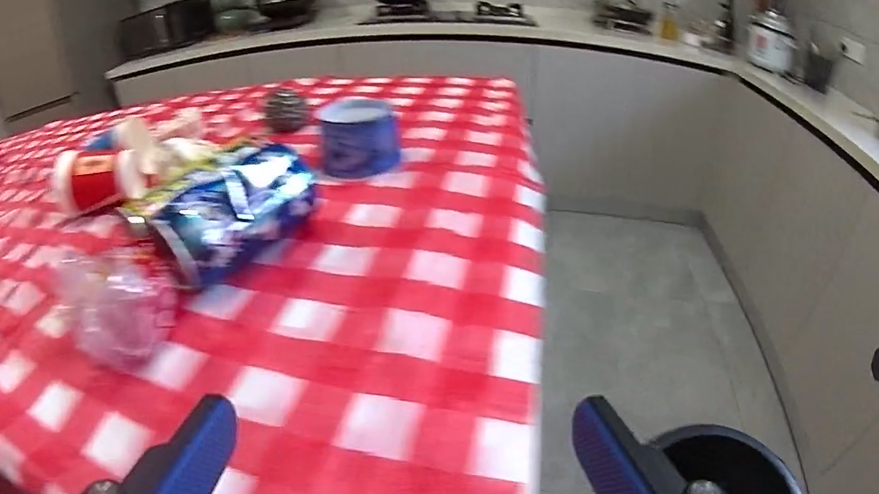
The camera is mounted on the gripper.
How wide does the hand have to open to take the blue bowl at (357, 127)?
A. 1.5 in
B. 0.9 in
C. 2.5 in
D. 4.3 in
C
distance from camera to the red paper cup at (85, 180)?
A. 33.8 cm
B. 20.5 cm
A
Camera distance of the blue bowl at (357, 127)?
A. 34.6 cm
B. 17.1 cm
A
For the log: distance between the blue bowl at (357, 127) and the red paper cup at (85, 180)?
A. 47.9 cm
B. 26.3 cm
B
